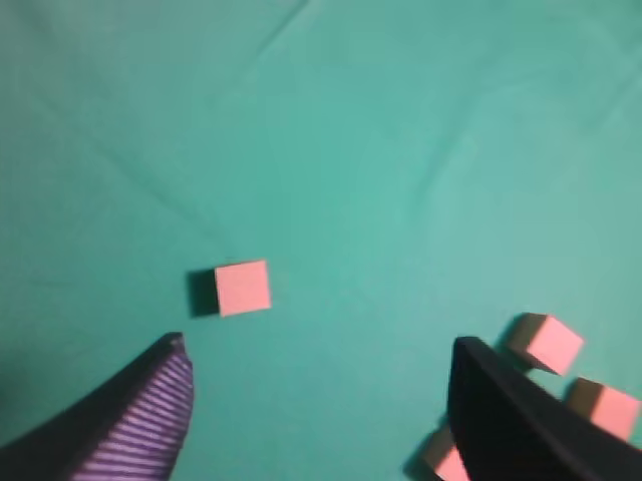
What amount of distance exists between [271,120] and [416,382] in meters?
0.218

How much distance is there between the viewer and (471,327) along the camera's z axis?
371 mm

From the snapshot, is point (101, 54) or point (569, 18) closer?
point (101, 54)

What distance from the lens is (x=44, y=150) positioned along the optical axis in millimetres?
331

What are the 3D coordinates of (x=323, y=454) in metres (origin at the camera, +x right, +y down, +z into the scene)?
(0.000, 0.162, 0.344)

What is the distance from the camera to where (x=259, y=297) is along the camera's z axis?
0.316m

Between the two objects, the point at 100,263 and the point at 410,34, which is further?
the point at 410,34

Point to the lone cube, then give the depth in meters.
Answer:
(241, 289), 0.314 meters

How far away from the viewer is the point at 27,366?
0.317 metres

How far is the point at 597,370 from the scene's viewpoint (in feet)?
1.262

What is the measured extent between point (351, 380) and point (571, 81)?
0.297 meters

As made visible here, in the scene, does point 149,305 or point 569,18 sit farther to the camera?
point 569,18

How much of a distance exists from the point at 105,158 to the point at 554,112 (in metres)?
0.343

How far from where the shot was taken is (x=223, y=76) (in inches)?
13.97

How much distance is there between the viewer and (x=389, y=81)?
379mm

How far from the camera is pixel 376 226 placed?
0.367 metres

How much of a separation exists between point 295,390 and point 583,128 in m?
0.307

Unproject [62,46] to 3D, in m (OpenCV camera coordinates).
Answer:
(-0.178, -0.120, 0.339)
